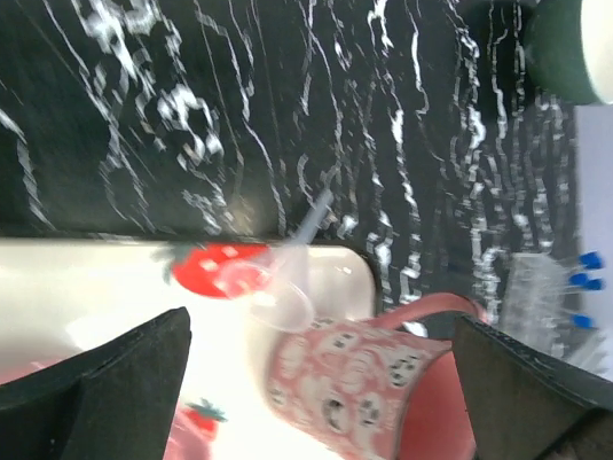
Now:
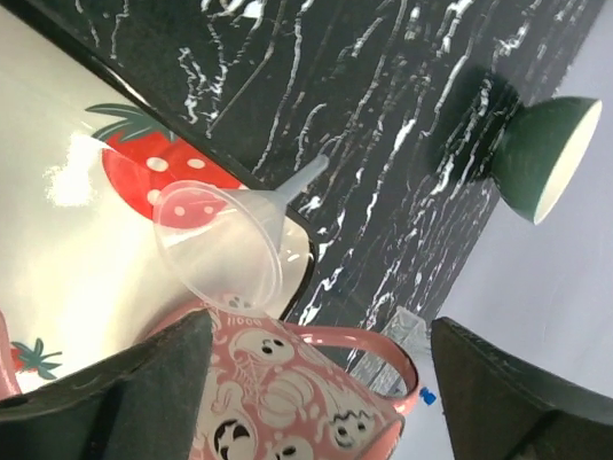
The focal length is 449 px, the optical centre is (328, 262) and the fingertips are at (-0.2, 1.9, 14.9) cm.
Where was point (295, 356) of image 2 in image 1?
[361, 339]
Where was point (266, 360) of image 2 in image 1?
[340, 352]
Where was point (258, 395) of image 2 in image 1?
[338, 376]
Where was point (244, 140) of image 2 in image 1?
[260, 217]
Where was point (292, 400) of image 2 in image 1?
[360, 370]
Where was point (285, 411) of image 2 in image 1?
[358, 379]
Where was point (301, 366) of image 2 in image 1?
[366, 344]
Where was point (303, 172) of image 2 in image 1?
[312, 213]
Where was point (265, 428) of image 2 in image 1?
[349, 396]
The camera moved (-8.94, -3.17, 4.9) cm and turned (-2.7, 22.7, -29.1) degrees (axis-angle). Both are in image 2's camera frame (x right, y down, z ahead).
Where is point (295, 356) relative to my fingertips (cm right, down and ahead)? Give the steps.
Match in image 1: (361, 339)
Lens distortion: small
Corrected for the turn = (361, 339) rotated by (2.7, -22.7, 29.1) degrees = (146, 282)
Disparity in x = 146 − 295 = -149 px
Pixels from centre = 146 − 328 = -182 px
Depth = (focal length × move right − pixels from centre × move ahead) / disparity = (449 × (-8.94) − (-182) × 4.9) / (-149) = (-4014.06 − (-891.8)) / (-149) = -3122.26 / (-149) = 21.0 cm
Right of the camera = (x − centre x) × depth / focal length = (295 − 328) × 21.0 / 449 = -1.5 cm
Down from the camera = (y − centre y) × depth / focal length = (356 − 262) × 21.0 / 449 = 4.4 cm
Offset = (right, down, depth) − fingertips = (-1.5, 4.4, 21.0) − (-0.2, 1.9, 14.9) = (-1.3, 2.5, 6.1) cm
Between the fingers? no
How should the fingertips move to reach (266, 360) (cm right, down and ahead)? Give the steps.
Match in image 1: (340, 352)
Lens distortion: small
Corrected for the turn = (340, 352) rotated by (2.7, -22.7, 29.1) degrees = (117, 285)
Disparity in x = 117 − 266 = -149 px
Pixels from centre = 117 − 328 = -211 px
Depth = (focal length × move right − pixels from centre × move ahead) / disparity = (449 × (-8.94) − (-211) × 4.9) / (-149) = (-4014.06 − (-1033.9)) / (-149) = -2980.16 / (-149) = 20.0 cm
Right of the camera = (x − centre x) × depth / focal length = (266 − 328) × 20.0 / 449 = -2.8 cm
Down from the camera = (y − centre y) × depth / focal length = (360 − 262) × 20.0 / 449 = 4.4 cm
Offset = (right, down, depth) − fingertips = (-2.8, 4.4, 20.0) − (-0.2, 1.9, 14.9) = (-2.6, 2.5, 5.1) cm
Between the fingers? no
